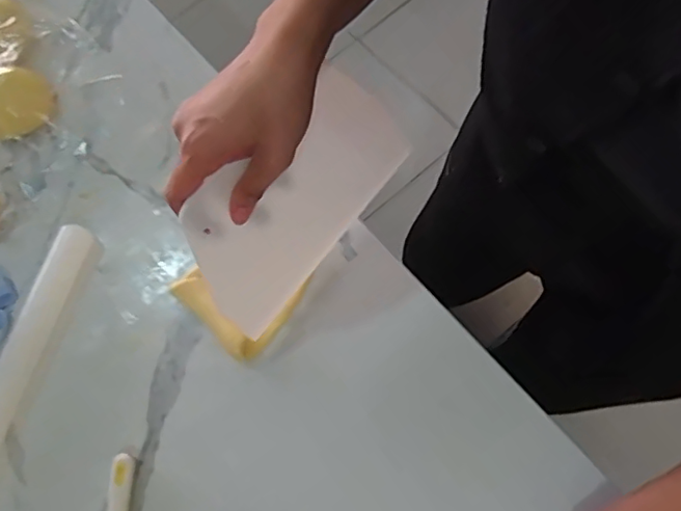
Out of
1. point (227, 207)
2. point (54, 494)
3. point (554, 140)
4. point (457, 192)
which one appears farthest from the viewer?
point (457, 192)

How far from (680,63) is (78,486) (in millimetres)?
449

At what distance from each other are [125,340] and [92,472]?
0.101 metres

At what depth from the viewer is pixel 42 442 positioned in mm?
434

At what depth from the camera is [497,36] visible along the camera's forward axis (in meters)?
0.290

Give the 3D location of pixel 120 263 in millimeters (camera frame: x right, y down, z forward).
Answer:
(-184, 7, 492)

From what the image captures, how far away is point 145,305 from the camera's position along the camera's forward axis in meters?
0.485

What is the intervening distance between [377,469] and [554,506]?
0.129m

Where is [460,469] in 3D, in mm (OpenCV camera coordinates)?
(91, 163, 446)

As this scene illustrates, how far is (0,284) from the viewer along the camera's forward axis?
492 mm

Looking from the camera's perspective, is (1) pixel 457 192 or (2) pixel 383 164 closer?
(2) pixel 383 164

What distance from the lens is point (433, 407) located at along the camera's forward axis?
1.536 feet

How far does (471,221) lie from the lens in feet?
2.013

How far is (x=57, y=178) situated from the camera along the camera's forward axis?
1.694 feet

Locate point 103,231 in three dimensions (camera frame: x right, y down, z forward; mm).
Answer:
(-201, -21, 498)

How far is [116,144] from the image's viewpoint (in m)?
0.522

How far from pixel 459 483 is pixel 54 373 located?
0.321 m

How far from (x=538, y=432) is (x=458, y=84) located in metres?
0.570

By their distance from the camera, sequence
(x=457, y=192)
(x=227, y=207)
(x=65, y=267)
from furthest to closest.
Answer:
1. (x=457, y=192)
2. (x=65, y=267)
3. (x=227, y=207)

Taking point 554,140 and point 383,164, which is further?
point 383,164

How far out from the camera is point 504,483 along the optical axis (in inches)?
17.13

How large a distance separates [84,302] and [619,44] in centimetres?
41.9

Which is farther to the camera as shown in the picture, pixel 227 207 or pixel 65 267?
pixel 65 267
